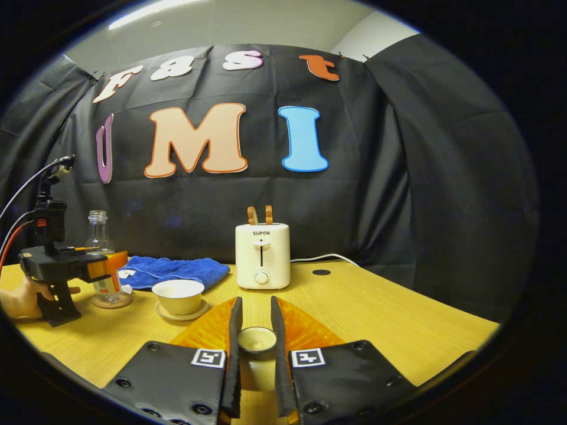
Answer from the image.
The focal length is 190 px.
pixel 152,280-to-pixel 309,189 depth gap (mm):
294
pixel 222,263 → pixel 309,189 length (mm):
443
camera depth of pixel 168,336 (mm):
180
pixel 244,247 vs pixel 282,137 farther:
pixel 282,137
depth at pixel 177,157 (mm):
563
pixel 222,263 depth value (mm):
647
